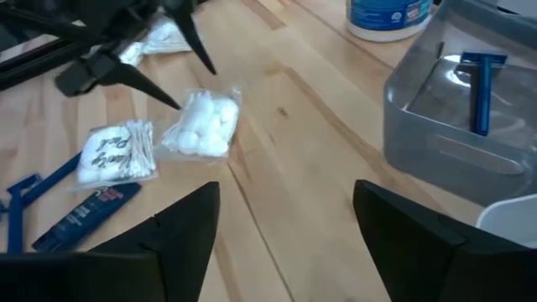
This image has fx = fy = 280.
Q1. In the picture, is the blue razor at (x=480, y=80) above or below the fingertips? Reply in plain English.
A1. The blue razor at (x=480, y=80) appears above the fingertips in the picture.

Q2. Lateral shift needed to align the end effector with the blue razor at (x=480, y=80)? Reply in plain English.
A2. Lining my fingers up with the blue razor at (x=480, y=80) takes a sideways move of 0.204 meters right.

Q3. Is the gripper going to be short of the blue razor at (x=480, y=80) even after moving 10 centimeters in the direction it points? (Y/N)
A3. Y

